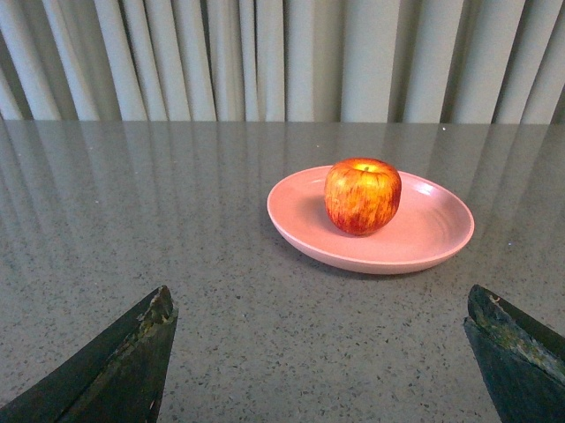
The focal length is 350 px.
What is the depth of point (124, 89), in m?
0.675
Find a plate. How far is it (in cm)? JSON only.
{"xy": [424, 239], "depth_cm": 32.6}
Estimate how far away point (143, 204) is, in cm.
39.6
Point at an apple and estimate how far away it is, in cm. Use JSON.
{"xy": [362, 196], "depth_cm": 29.5}
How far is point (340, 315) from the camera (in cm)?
24.8
